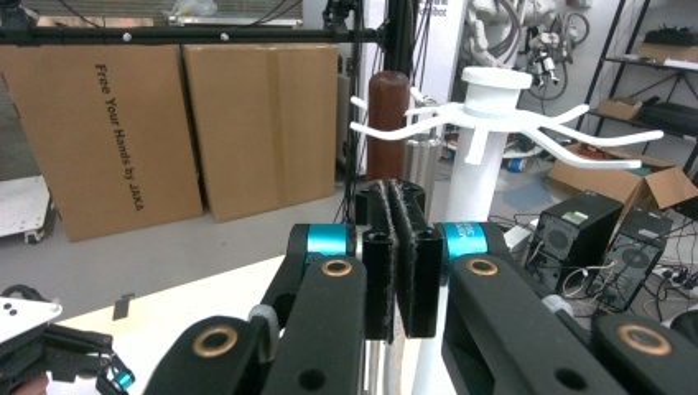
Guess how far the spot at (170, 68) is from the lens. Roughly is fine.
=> Around 5 feet.
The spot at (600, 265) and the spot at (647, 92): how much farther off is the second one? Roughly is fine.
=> Around 3 feet.
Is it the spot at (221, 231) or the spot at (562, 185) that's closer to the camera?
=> The spot at (221, 231).
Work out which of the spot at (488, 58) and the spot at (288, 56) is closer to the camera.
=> The spot at (288, 56).
